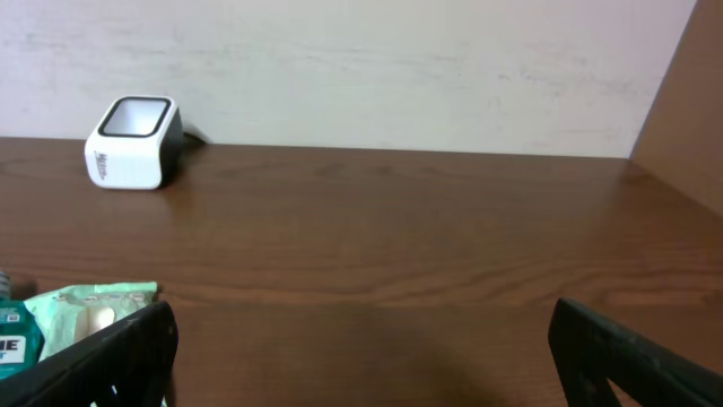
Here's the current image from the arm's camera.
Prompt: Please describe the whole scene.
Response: A dark brown wood-grain surface stretches back to a pale wall, with a brown panel on the right. A white and black device stands near the wall on the left, and a teal item and a pale green packet are at the lower left. Two black gripper fingers reach in from the bottom corners.

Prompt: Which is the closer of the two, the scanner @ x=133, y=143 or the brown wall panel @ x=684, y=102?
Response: The closer one is the scanner.

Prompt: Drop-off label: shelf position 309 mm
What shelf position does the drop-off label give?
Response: 309 mm

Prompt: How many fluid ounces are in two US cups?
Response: 16 fluid ounces

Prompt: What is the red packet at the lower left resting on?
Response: The packet at the lower left is pale green, not red, and it rests on a brown wooden surface.

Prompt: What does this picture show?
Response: It shows a mostly empty brown wooden tabletop with a few items on the left and black gripper fingers in the lower corners.

